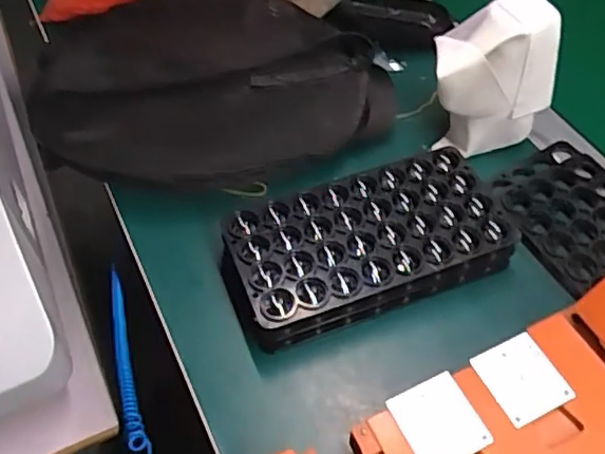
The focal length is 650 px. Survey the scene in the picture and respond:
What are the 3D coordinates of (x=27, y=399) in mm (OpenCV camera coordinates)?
(-248, 156, 598)

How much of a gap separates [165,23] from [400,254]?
0.310 meters

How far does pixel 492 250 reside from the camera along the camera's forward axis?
1.503 ft

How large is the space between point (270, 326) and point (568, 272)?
0.226 meters

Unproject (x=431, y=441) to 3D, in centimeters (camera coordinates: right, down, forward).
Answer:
(7.3, 12.2, 37.5)

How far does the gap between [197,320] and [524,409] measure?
0.224 m

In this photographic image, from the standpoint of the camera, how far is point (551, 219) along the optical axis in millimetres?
503

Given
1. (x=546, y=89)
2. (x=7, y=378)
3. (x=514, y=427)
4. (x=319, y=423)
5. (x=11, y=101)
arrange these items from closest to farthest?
(x=514, y=427) → (x=319, y=423) → (x=546, y=89) → (x=7, y=378) → (x=11, y=101)

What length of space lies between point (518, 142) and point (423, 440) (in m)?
0.282

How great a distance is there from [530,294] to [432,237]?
8.6 cm

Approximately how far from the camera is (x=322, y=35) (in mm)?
590

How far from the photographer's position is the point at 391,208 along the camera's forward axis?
1.548 ft

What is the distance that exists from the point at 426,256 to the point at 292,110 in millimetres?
180

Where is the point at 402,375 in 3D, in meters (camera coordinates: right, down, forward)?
(0.068, 0.100, 0.446)

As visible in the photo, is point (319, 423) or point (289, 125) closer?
point (319, 423)

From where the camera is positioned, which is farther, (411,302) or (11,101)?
(11,101)

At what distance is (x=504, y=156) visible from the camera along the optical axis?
0.553 meters

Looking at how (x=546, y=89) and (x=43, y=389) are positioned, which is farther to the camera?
(x=43, y=389)

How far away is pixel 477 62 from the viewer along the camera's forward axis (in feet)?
1.584

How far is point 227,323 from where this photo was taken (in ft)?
1.523

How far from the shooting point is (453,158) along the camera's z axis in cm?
50.0

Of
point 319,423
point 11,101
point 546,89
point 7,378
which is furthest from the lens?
point 11,101

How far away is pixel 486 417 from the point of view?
386 mm
